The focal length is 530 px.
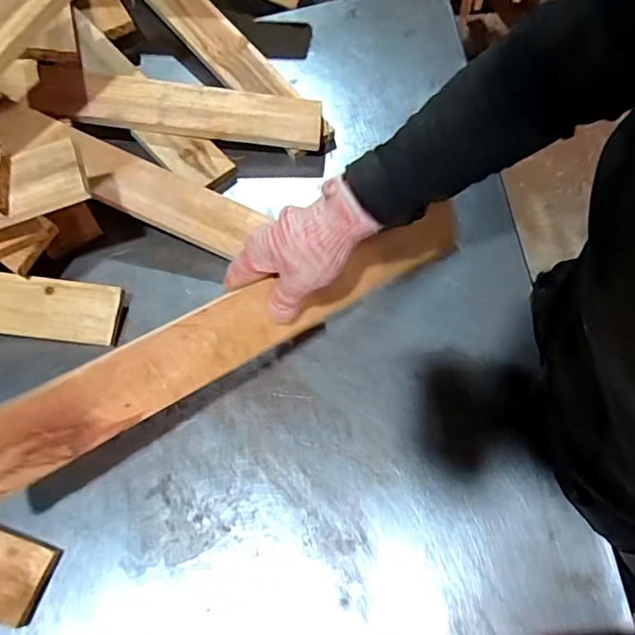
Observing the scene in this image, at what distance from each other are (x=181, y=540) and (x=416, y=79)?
0.606 meters

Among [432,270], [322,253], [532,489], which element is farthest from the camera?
[432,270]

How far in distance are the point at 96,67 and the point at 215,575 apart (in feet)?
1.878

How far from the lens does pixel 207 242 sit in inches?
22.13

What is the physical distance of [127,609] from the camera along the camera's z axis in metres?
0.450

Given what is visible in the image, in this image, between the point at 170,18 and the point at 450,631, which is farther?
the point at 170,18

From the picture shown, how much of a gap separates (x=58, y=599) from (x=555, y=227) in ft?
4.574

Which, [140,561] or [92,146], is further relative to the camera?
[92,146]

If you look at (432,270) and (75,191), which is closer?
(75,191)

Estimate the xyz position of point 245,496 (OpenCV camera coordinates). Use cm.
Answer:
(-6.4, 16.2, 48.3)

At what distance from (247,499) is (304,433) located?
0.256ft

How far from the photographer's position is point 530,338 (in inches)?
20.92

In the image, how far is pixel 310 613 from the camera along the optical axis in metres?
0.445

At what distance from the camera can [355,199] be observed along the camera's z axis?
1.377 feet

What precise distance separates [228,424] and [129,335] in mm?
145

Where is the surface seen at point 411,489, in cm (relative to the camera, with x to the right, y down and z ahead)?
(8.7, 15.7, 48.3)

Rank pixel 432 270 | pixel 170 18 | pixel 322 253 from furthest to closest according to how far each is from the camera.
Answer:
pixel 170 18 → pixel 432 270 → pixel 322 253

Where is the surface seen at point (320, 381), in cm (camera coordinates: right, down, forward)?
(0.4, 6.2, 52.1)

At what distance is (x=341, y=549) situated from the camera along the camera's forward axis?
0.462 meters

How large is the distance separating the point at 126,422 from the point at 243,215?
254 millimetres

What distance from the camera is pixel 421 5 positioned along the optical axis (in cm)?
75.6

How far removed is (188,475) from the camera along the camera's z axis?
492mm

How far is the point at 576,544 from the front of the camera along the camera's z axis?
1.498ft
